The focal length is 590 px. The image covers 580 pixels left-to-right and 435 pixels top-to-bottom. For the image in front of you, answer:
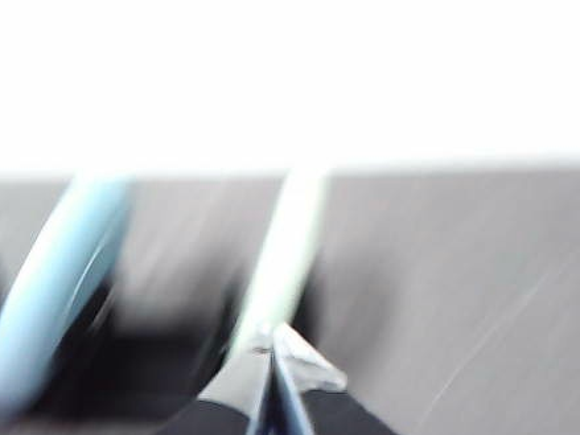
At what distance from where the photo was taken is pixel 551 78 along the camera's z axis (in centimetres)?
72.2

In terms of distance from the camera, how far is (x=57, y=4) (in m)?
0.751

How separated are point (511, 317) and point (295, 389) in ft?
1.494

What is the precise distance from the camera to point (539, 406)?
431 mm

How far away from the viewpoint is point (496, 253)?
59.8cm

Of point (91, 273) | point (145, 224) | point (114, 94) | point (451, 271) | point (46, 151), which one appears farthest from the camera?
point (46, 151)

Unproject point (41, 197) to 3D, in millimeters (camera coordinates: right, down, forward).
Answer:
(-333, -27, 794)

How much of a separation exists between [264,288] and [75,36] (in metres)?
0.576

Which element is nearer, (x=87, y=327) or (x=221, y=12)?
(x=87, y=327)

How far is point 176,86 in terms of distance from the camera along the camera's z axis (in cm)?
79.2

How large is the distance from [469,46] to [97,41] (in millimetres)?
465

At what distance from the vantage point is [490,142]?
30.45 inches

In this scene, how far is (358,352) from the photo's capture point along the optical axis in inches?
19.53

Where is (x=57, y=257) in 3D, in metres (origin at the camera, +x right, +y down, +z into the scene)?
(-0.145, 0.025, 0.367)

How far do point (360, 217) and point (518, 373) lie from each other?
268mm

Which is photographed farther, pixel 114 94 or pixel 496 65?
pixel 114 94

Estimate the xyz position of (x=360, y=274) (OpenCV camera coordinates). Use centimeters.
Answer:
(6.9, 5.6, 58.8)

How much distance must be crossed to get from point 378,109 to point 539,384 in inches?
16.61

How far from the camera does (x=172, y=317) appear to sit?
0.556 metres

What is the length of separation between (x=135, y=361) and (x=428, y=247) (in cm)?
31.2

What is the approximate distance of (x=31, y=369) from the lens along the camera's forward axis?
39.9cm

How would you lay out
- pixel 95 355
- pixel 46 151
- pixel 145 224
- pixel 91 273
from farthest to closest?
pixel 46 151
pixel 145 224
pixel 95 355
pixel 91 273
